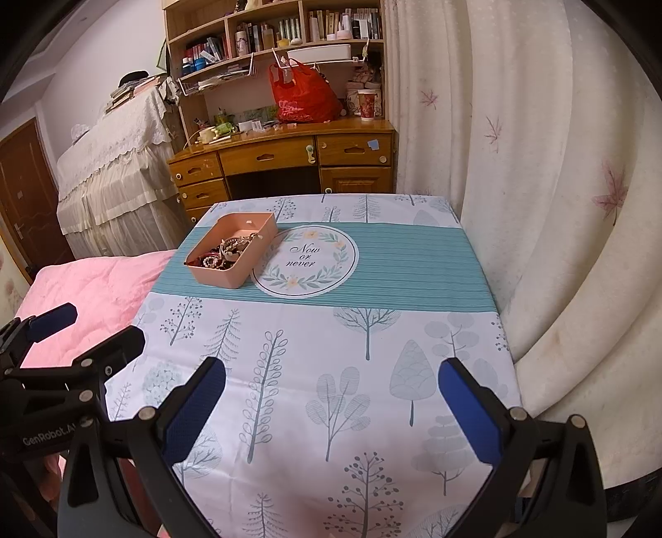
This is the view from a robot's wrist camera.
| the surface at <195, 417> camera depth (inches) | 3.1 |
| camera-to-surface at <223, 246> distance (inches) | 18.1 |
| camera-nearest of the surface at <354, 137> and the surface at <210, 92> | surface at <354, 137> |
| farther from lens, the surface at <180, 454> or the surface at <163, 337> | surface at <163, 337> |
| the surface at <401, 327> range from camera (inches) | 13.6 |
